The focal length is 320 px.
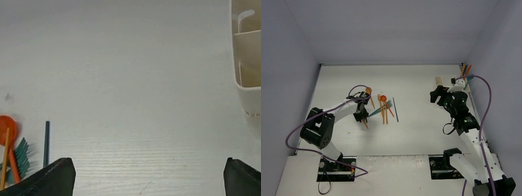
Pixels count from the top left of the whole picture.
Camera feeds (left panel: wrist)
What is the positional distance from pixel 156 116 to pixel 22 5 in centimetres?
35.3

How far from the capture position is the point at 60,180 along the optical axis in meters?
0.130

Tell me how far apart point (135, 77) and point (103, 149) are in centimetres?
11.0

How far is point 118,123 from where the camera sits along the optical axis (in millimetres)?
434

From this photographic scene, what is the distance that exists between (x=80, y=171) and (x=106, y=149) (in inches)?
1.76

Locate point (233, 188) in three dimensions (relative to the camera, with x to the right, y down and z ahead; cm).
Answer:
(4.2, 3.7, 12.7)

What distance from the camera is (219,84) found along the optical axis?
1.343ft

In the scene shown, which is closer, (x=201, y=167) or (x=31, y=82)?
(x=201, y=167)

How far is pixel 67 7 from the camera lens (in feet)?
1.853

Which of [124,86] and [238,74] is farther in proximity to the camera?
[124,86]

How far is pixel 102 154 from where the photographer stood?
0.421 m

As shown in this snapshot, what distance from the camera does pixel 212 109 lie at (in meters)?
0.398

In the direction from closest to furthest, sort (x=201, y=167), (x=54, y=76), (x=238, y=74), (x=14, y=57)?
(x=238, y=74) → (x=201, y=167) → (x=54, y=76) → (x=14, y=57)

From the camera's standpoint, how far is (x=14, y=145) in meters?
0.475

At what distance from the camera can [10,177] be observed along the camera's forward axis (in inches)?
17.62

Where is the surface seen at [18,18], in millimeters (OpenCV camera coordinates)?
(-200, -141, 595)

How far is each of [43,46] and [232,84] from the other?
314mm

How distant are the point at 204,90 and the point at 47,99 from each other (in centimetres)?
23.4

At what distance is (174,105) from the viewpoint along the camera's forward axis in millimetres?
418

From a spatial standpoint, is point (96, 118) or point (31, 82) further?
point (31, 82)

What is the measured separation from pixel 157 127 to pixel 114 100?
0.077m

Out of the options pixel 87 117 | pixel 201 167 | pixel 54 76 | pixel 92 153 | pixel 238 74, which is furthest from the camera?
pixel 54 76

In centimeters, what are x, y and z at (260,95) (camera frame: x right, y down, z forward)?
(10.2, -0.2, 24.8)
